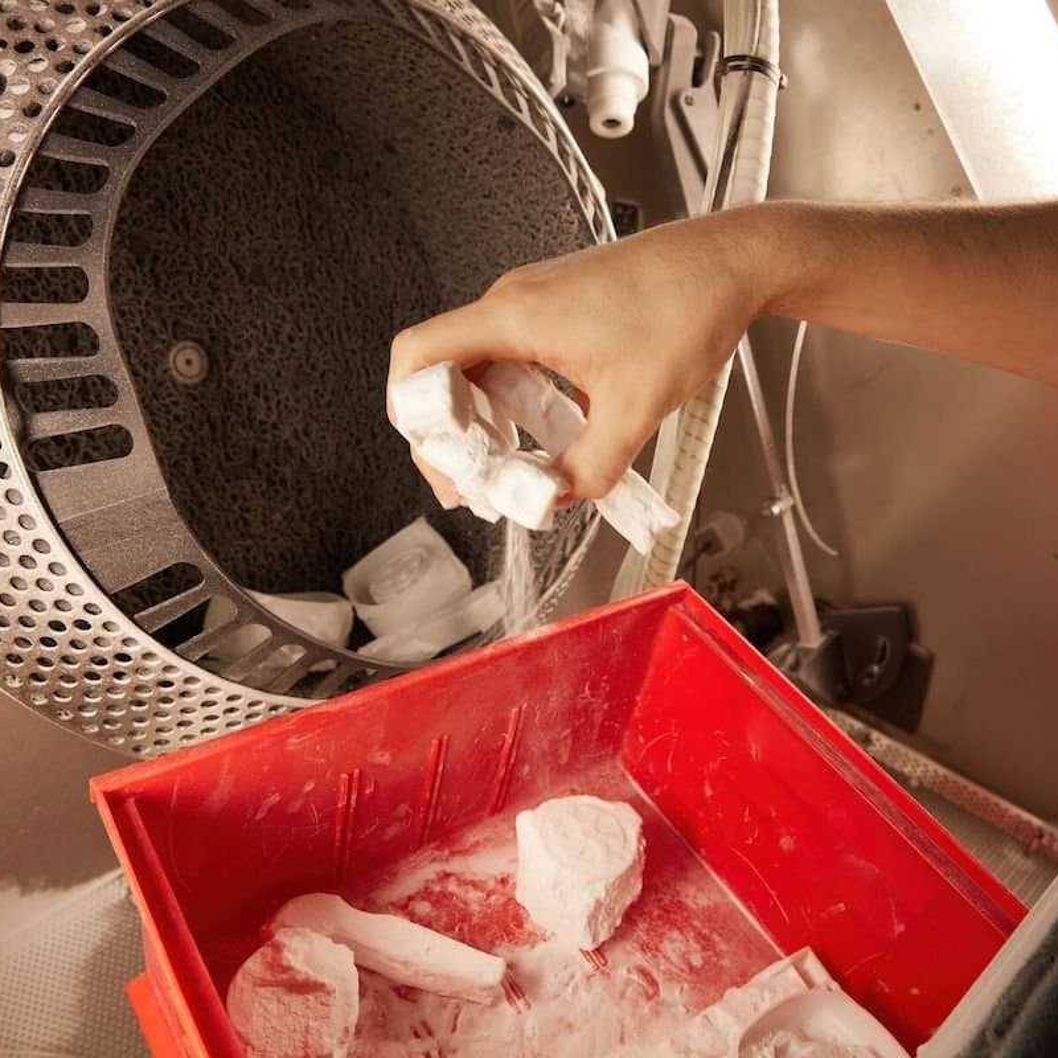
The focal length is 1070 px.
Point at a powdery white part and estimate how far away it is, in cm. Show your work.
Location: (398, 947)
Edge pixels: (284, 906), (497, 985)
Size in pixels = √((497 − 284)² + (985 − 906)²) = 227 px
Physical size ≈ 7.5 cm
Distance from the camera = focal length × physical size ÷ size in pixels = 1070 × 7.5 ÷ 227 = 35.4 cm
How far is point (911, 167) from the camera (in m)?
0.515
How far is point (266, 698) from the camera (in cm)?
33.8
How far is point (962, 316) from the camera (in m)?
0.298
